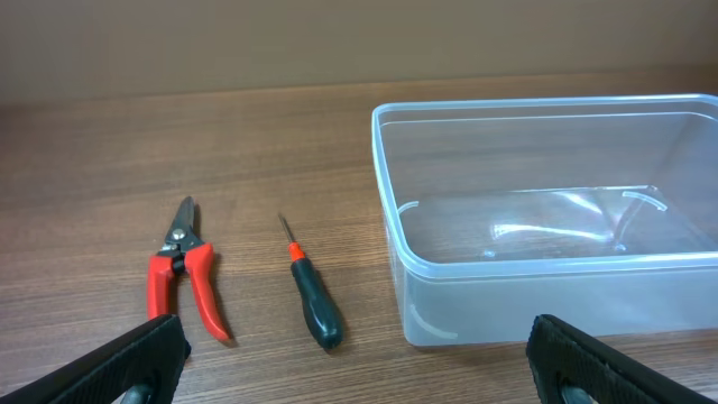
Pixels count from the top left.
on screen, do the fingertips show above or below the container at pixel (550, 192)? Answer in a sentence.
In the photo, the fingertips are below the container at pixel (550, 192).
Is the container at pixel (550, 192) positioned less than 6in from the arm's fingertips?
no
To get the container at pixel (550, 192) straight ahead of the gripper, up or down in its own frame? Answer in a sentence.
For pointing at the container at pixel (550, 192), the required vertical shift in gripper coordinates is down.
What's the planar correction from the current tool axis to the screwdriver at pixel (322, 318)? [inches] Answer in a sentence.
The in-plane displacement from the gripper axis to the screwdriver at pixel (322, 318) amounts to 1in left and 4in down.
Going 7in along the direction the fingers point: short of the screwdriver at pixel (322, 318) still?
no
